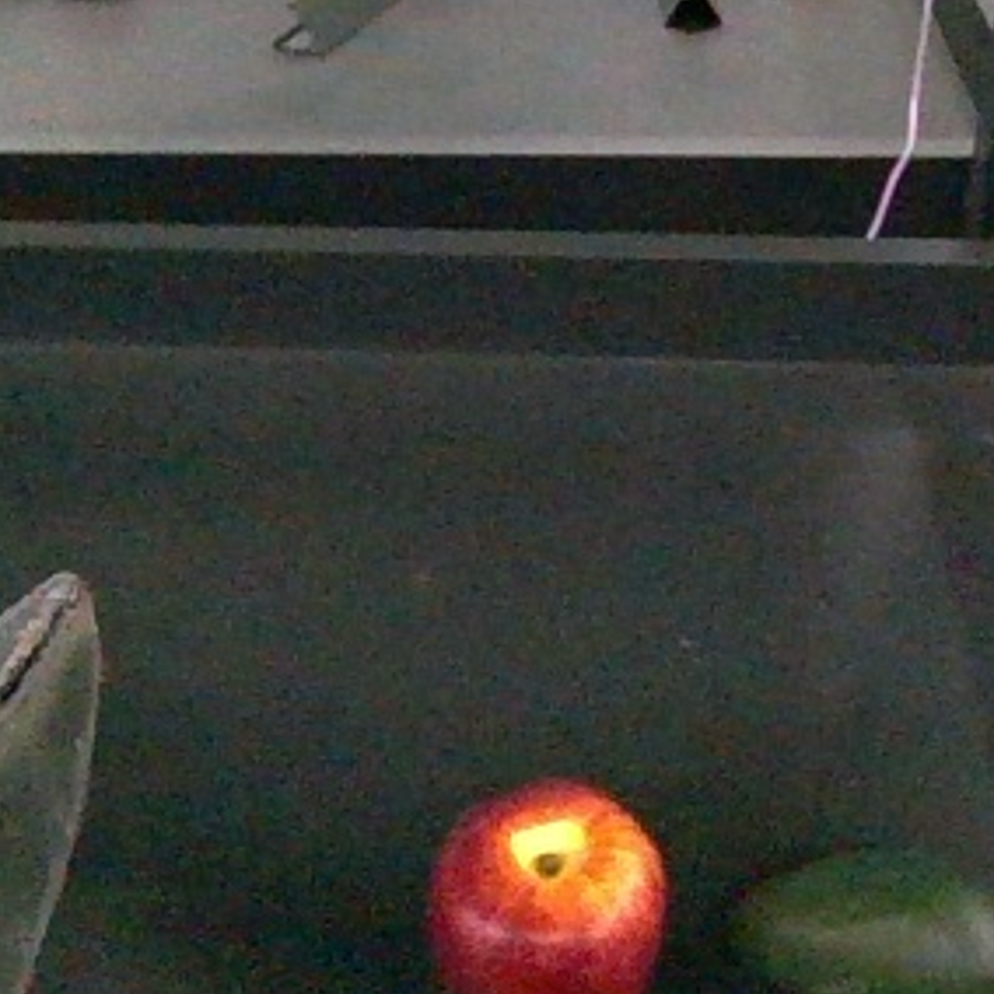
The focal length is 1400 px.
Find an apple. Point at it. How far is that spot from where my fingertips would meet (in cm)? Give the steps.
Where the fingertips would meet: at (662, 637), depth ≈ 10.0 cm
Apple: at (547, 887), depth ≈ 45.4 cm
Forward = object depth - fingertip depth = 45.4 - 10.0 = 35.4 cm
Right of the fingertips ≈ -1.0 cm
Down from the fingertips ≈ 16.1 cm
Straight-line distance = √(forward² + right² + down²) = √(35.4² + (-1.0)² + 16.1²) = 38.9 cm
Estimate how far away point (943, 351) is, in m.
0.800
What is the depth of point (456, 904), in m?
0.458
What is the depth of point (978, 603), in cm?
65.2
